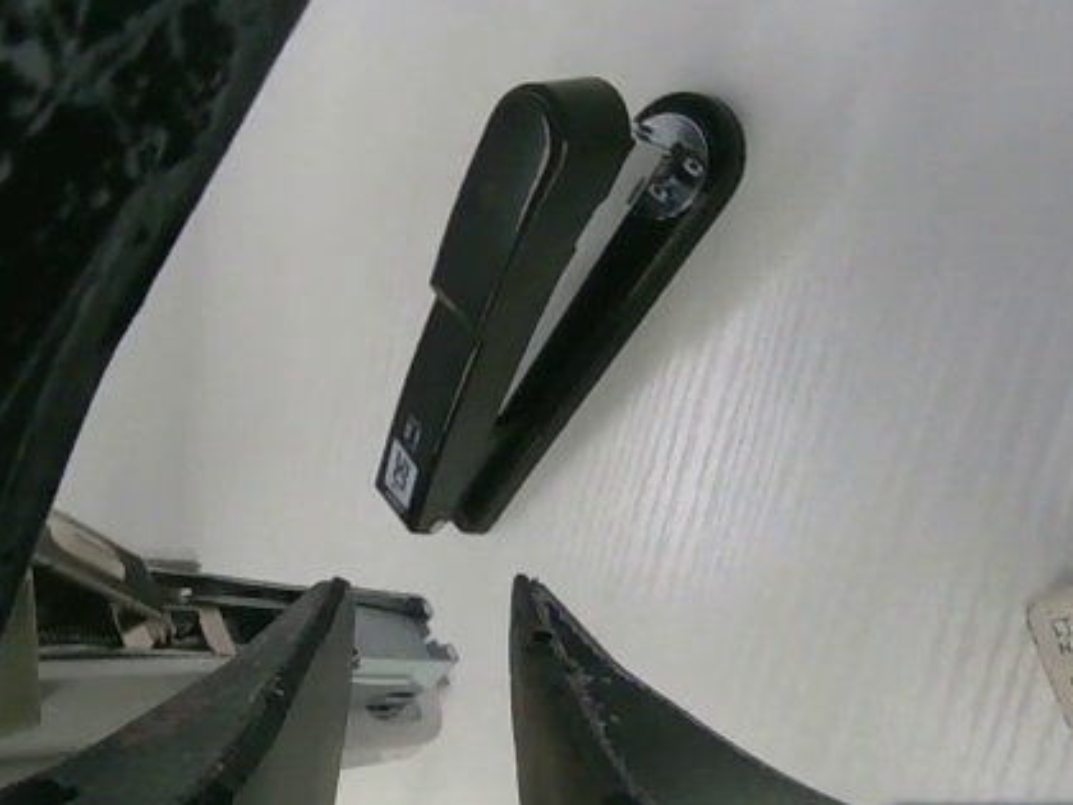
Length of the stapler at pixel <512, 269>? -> 0.14 metres.
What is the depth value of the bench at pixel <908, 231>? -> 0.24 metres.
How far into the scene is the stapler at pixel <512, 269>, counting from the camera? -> 0.25 metres.
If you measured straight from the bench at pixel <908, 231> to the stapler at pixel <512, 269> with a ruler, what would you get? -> 0.10 metres.
